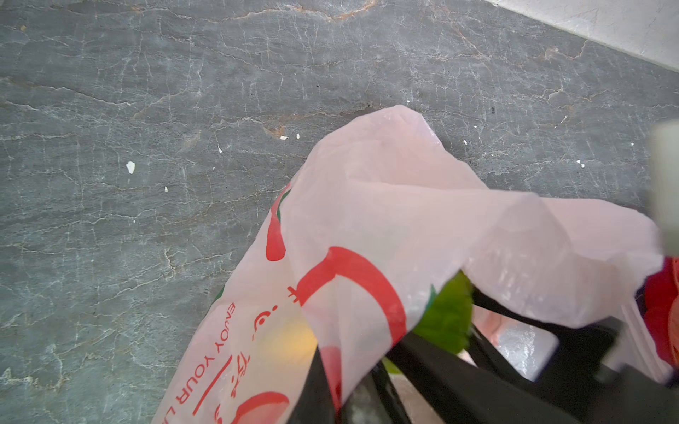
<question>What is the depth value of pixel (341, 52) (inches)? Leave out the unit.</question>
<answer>10.7</answer>
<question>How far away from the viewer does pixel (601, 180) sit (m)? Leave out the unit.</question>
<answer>0.304</answer>
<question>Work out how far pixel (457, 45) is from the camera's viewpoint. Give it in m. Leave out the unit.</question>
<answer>0.309</answer>
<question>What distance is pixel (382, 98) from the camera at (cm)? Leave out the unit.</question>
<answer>26.7</answer>
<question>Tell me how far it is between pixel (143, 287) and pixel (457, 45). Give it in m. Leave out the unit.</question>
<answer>0.416</answer>
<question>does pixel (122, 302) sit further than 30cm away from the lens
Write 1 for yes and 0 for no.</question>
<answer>0</answer>
